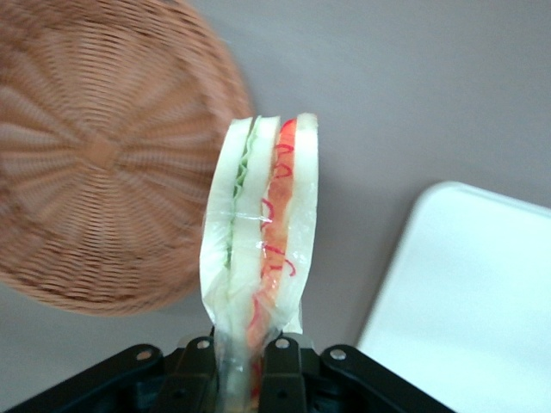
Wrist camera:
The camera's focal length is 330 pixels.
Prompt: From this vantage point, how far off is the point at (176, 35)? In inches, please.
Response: The depth is 10.3 inches.

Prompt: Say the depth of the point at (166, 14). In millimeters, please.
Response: Close to 239 millimeters.

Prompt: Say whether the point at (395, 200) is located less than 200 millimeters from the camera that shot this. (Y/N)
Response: N

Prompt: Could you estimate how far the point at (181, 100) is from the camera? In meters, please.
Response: Depth: 0.294 meters.

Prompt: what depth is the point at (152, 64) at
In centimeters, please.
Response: Depth: 28.8 centimeters.

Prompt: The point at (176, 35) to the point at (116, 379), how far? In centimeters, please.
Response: Best guess: 25.2 centimeters.

